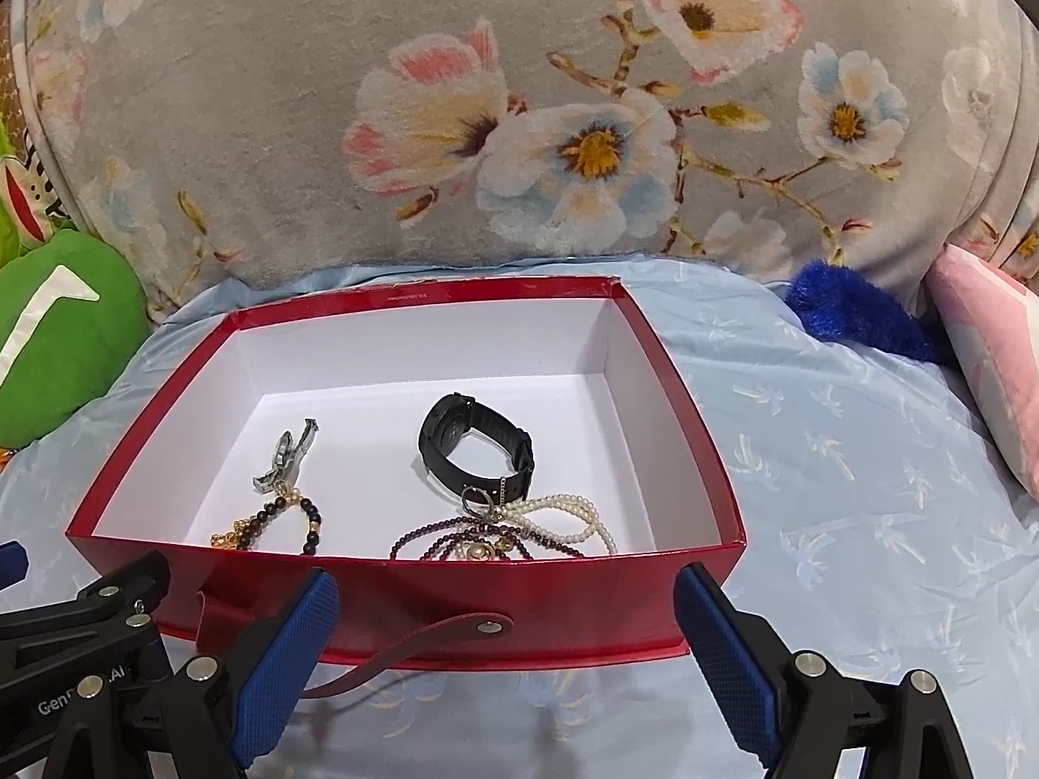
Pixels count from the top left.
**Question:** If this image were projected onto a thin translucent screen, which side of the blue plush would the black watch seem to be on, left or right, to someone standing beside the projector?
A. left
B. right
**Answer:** A

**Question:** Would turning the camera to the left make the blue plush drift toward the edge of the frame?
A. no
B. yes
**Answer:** B

